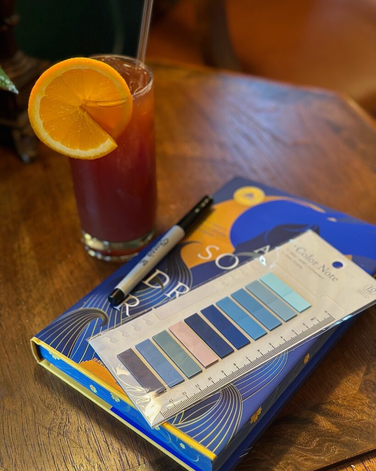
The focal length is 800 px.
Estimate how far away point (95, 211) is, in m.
0.633
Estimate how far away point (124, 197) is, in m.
0.625
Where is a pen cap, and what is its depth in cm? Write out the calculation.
Position in the image: (195, 213)
Edge pixels: (181, 227), (211, 197)
Apparent span = sqrt((211 - 181)^2 + (227 - 197)^2) = 42 px
True span ≈ 3.6 cm
Depth = focal length * true span / apparent span = 800 * 3.6 / 42 = 68.6 cm
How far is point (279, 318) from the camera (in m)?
0.569
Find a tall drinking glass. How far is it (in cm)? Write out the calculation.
Position in the image: (120, 175)
Edge pixels: (109, 259), (138, 61)
Apparent span = sqrt((138 - 109)^2 + (259 - 61)^2) = 200 px
True span ≈ 15.6 cm
Depth = focal length * true span / apparent span = 800 * 15.6 / 200 = 62.4 cm
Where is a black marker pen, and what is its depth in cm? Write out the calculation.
Position in the image: (158, 252)
Edge pixels: (110, 302), (210, 197)
Apparent span = sqrt((210 - 110)^2 + (302 - 197)^2) = 145 px
True span ≈ 11.4 cm
Depth = focal length * true span / apparent span = 800 * 11.4 / 145 = 62.9 cm
